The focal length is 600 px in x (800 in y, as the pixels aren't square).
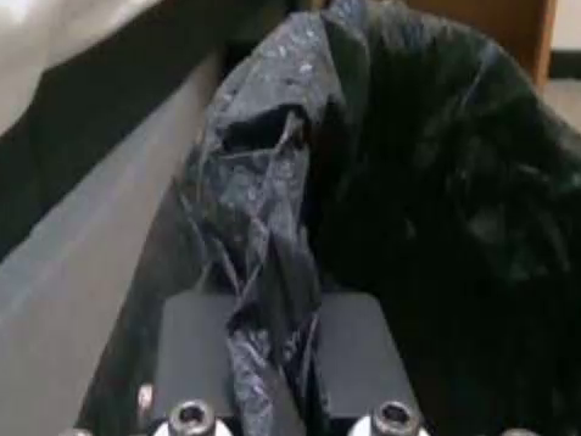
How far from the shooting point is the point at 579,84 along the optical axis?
1.35 metres

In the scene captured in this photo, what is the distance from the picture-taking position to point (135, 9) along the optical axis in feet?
1.98

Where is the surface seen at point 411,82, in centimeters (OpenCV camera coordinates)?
(3.5, -3.0, 18.8)

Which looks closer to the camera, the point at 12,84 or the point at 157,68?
the point at 12,84

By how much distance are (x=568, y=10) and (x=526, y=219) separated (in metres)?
1.25

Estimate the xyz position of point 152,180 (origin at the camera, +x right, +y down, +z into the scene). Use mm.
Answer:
(-173, -35, 738)

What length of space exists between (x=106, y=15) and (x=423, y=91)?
43.1cm

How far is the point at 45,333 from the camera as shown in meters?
0.53

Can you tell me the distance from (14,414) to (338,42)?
45.5cm

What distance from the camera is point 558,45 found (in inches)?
53.30

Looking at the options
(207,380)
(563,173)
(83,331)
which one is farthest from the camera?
(83,331)

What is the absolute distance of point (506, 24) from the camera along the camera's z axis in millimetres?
1184

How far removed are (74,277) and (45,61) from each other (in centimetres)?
16.6

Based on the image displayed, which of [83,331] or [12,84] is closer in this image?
[12,84]

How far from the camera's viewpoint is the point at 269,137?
0.13m

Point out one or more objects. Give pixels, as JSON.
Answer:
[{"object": "trash bin", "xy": [497, 235]}]

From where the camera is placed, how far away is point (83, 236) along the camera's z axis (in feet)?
1.90

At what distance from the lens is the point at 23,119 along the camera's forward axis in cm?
50.4
